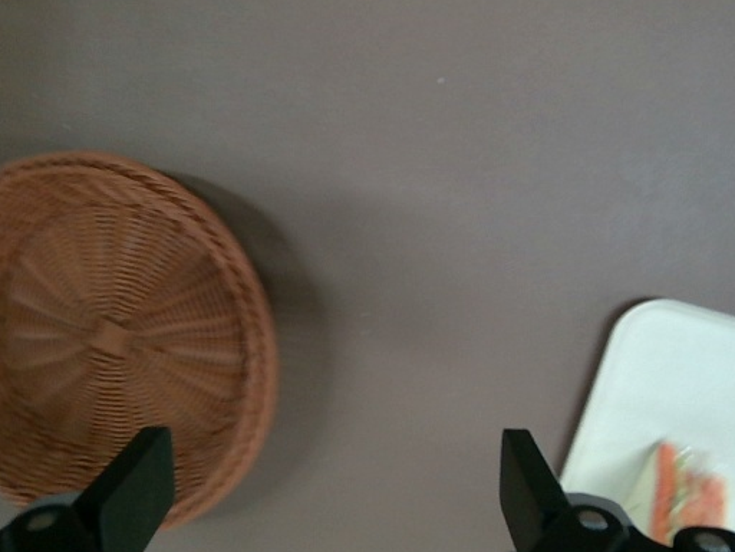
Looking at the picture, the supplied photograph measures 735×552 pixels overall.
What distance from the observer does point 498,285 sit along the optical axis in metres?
0.41

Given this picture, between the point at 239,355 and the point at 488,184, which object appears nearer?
the point at 488,184

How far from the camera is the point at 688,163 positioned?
37.9cm

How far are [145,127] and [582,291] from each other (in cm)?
35.7

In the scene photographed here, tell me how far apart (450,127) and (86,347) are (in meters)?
0.34

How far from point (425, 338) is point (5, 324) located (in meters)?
0.35

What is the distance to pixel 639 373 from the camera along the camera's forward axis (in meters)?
0.41

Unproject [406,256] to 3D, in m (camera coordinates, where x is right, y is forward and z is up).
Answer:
(0.030, 0.421, 0.015)

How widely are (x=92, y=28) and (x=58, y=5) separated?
3.3cm

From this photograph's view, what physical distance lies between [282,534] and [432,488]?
136mm

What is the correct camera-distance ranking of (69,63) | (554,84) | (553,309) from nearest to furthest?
(554,84) → (553,309) → (69,63)

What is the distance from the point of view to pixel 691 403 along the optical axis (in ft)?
1.32

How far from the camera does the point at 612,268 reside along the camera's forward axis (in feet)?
1.31

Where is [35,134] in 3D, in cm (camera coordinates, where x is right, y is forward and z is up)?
(-27.0, 45.3, 11.5)

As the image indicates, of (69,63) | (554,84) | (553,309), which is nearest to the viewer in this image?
(554,84)

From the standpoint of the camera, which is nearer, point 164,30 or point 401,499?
point 164,30

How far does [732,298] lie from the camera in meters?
0.39

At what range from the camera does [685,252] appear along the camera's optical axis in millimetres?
388

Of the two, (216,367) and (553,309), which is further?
(216,367)

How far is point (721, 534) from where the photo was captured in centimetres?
9.5

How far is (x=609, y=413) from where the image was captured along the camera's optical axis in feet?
1.36

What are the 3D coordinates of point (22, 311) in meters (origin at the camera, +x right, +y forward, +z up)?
(-0.285, 0.467, -0.029)

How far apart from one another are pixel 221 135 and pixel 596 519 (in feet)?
1.28
